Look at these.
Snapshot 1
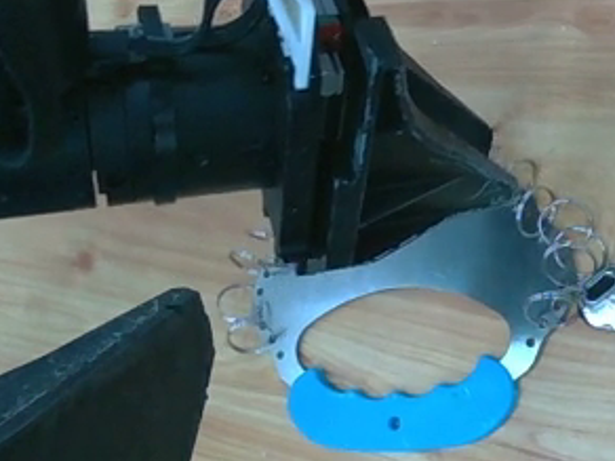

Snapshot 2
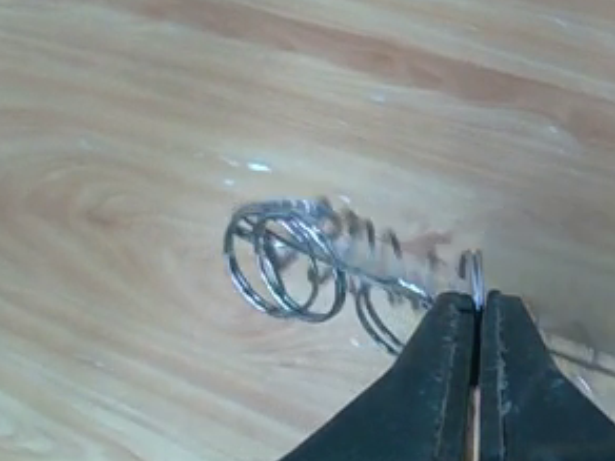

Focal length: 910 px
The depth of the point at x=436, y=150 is 13 in.
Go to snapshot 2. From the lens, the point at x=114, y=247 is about 15 in away.
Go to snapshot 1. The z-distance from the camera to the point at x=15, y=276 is 24 in.
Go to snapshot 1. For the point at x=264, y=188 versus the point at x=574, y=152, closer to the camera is the point at x=264, y=188.
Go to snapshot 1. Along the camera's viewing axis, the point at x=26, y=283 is 23 in out.
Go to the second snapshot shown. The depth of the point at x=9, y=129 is 16 in.
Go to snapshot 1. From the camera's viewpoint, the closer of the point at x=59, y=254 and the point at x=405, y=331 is the point at x=405, y=331.
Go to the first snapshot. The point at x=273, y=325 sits 18 in from the camera.
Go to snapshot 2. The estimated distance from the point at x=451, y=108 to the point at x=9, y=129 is 8 in.
